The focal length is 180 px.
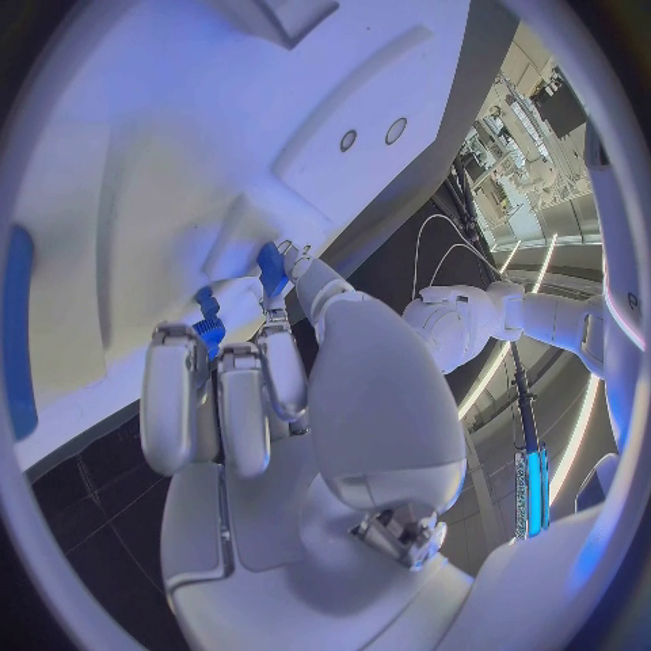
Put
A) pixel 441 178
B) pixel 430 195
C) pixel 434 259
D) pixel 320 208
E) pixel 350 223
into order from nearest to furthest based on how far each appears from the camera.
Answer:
pixel 320 208 → pixel 350 223 → pixel 441 178 → pixel 430 195 → pixel 434 259

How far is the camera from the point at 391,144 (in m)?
0.12

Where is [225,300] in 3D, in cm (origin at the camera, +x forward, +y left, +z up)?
(15.5, 8.6, 1.8)

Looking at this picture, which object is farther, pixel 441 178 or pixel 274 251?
pixel 441 178

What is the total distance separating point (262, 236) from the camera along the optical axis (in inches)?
4.52

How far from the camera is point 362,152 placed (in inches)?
4.15

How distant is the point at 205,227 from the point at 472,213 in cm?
72.9

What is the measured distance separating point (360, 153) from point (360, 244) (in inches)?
10.66

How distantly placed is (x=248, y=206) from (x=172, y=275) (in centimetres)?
5.4

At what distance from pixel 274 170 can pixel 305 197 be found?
33mm

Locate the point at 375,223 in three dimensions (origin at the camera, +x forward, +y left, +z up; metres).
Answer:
(0.303, -0.100, 0.147)

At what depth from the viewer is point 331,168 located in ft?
0.34

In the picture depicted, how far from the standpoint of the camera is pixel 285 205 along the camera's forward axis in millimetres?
110

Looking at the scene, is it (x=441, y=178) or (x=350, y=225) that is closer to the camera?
(x=350, y=225)

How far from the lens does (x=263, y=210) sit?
0.10 meters

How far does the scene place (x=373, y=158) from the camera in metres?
0.12

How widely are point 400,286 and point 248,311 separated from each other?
0.57 m

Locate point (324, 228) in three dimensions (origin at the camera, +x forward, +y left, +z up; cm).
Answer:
(17.7, -0.5, 7.9)

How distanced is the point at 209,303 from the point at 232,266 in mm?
28

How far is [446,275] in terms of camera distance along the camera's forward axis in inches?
22.52

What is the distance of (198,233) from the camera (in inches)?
3.10

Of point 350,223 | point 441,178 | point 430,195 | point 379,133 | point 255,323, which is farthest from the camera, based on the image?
point 430,195
